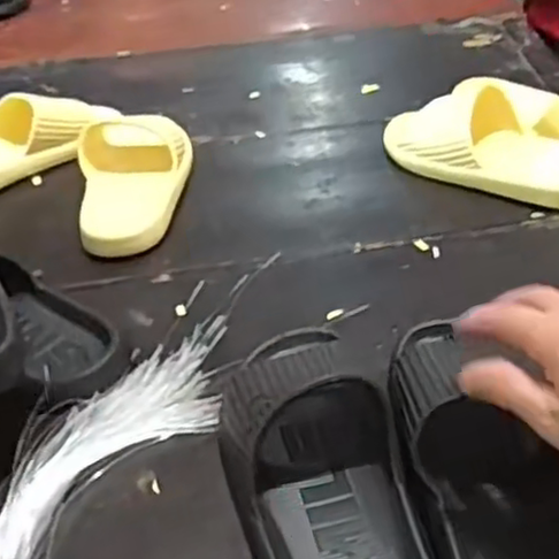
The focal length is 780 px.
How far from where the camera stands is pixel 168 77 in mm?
1098

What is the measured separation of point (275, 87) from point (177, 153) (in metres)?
0.26

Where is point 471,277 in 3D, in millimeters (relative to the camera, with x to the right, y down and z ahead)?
(159, -1, 640)

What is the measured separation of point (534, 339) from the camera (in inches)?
14.23

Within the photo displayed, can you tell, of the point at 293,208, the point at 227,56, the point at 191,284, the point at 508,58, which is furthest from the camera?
the point at 227,56

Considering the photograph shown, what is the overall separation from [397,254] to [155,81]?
0.55m

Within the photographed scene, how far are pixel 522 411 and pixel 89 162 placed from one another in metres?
0.57

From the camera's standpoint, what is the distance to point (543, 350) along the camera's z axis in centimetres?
35.7

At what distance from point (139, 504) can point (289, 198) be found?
387 mm

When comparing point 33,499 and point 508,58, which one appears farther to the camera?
point 508,58

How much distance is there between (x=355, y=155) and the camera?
83.9cm

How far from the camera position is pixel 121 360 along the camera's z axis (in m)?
0.59

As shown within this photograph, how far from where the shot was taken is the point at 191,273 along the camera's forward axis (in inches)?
27.17

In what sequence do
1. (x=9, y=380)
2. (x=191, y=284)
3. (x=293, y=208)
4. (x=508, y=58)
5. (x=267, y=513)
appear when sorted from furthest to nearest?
1. (x=508, y=58)
2. (x=293, y=208)
3. (x=191, y=284)
4. (x=9, y=380)
5. (x=267, y=513)

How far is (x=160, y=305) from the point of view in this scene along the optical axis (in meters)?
0.66

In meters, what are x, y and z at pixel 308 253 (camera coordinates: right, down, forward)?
(0.027, -0.023, 0.701)

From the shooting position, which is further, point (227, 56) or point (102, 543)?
point (227, 56)

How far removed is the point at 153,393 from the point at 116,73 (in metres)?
0.68

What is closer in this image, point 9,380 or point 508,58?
point 9,380

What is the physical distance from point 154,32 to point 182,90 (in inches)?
12.92

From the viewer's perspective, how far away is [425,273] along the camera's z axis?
2.138ft

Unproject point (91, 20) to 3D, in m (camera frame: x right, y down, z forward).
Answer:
(-0.320, -0.442, 1.398)

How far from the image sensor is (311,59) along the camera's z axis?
1.09 meters
